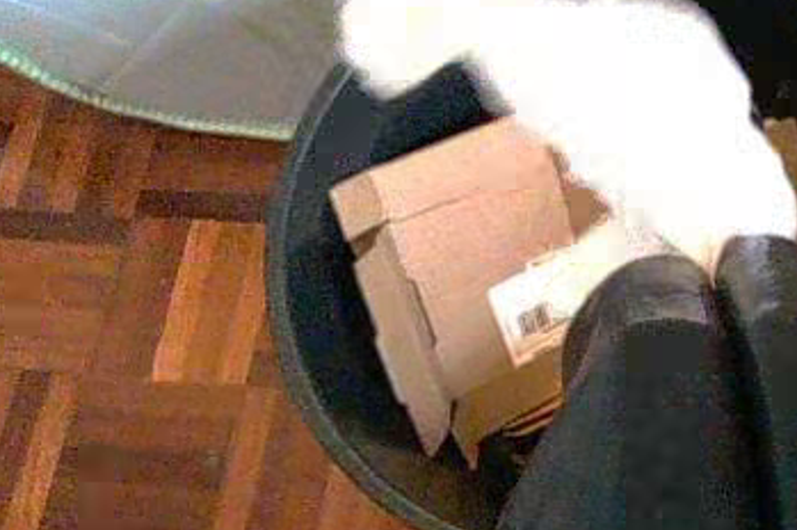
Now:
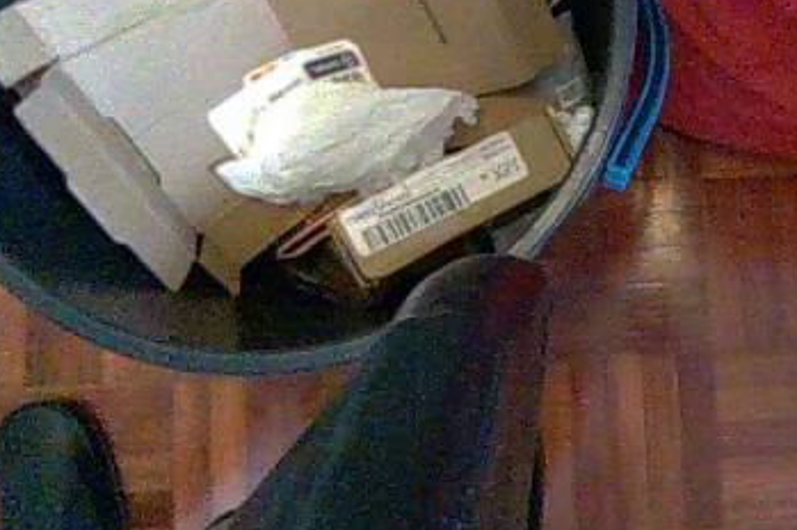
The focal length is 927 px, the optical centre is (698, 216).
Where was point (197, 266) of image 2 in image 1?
[449, 432]
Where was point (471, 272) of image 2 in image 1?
on the gripper
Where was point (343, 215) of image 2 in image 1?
hidden
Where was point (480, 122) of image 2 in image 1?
hidden
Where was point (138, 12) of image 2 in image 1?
[457, 190]
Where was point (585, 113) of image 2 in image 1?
out of view
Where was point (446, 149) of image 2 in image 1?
hidden
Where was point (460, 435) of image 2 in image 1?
on the gripper
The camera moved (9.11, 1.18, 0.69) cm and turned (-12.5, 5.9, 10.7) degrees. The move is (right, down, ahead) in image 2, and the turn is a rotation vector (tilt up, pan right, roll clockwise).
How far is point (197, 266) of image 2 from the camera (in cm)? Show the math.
Match in image 1: (449, 432)
Lens distortion: small
With the camera's turn undone = (449, 432) rotated by (12.5, -5.9, -10.7) degrees = (380, 281)
Parallax in x = 380 - 197 = 183 px
Pixels from centre = 380 - 698 = -318 px
Depth = (focal length * move right - pixels from centre * move ahead) / parallax = (927 * 9.11 - (-318) * 0.69) / 183 = (8444.97 - (-219.42)) / 183 = 8664.39 / 183 = 47.3 cm
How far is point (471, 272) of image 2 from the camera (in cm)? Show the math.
Match in image 1: it moves with the camera, so can't triangulate
Depth by eye: about 9.0 cm
